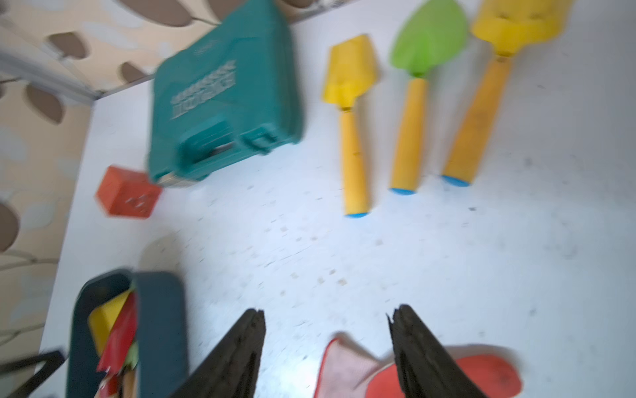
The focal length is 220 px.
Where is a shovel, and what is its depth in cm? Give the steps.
Pixel: (352, 75)
Edge pixels: (344, 194), (353, 38)
Size in the image = √((353 - 344)² + (194 - 38)²) = 156 px
Physical size ≈ 17.3 cm
Depth = focal length × physical size / size in the image = 220 × 17.3 / 156 = 24.4 cm
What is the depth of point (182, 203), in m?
0.362
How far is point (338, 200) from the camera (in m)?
0.253
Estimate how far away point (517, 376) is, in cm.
16.3
